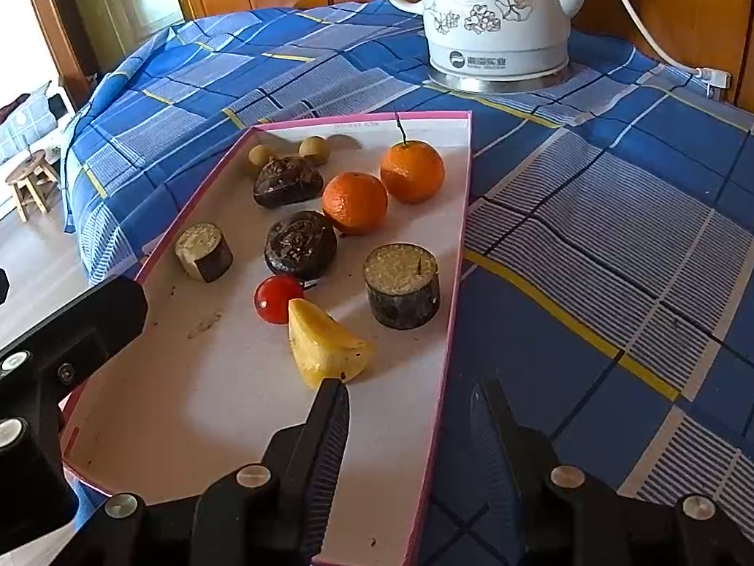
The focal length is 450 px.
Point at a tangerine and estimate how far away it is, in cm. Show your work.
Pixel: (355, 197)
Edge pixels: (322, 203), (387, 203)
Size in pixels = 387 − 322 = 65 px
True size ≈ 3.9 cm
Depth = focal length × true size / size in pixels = 450 × 3.9 / 65 = 27.0 cm
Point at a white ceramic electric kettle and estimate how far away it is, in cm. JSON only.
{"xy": [497, 6], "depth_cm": 34.1}
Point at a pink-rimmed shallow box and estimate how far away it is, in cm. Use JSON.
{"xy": [189, 405], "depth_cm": 20.5}
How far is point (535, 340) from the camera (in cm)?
21.2
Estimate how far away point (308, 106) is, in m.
0.404
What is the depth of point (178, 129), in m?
0.467
